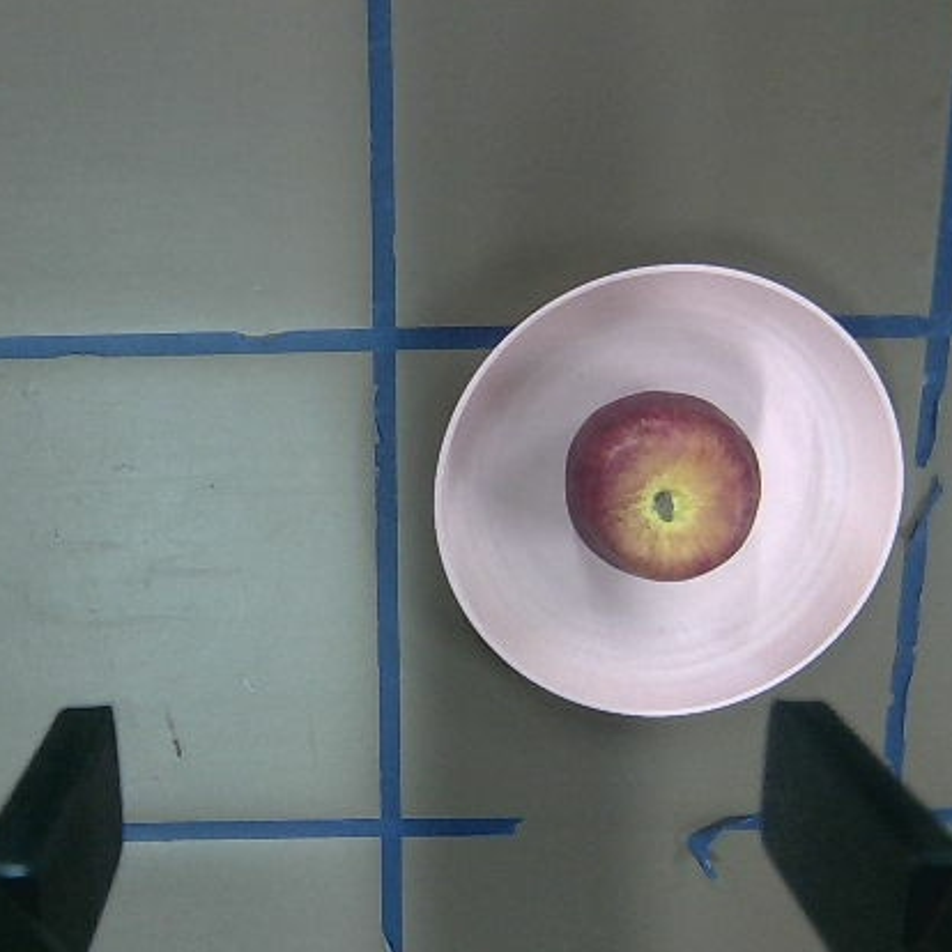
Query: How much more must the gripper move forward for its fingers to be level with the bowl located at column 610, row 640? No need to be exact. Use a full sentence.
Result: Along the tool axis, the bowl sits beyond the tool tip by 321 mm.
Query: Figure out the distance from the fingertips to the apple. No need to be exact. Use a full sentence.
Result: The apple is located 272 mm from the end effector's fingertips.
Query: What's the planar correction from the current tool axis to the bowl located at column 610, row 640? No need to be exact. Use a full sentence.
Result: To center the bowl located at column 610, row 640 on the tool axis, the gripper moves 95 mm right and 107 mm down.
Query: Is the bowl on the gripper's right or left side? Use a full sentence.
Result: In this image, the bowl sits on the gripper's right.
